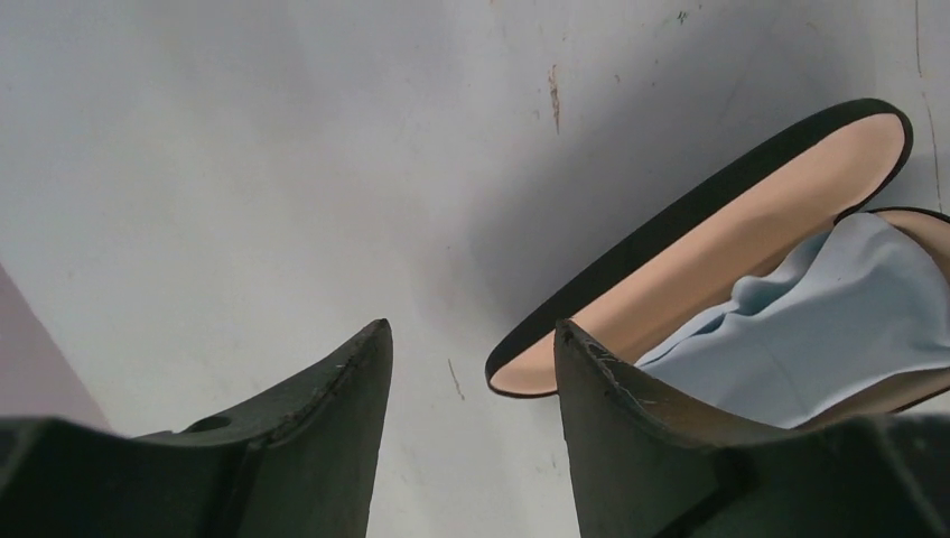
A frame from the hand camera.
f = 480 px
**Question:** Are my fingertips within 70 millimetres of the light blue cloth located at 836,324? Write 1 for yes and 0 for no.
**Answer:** 0

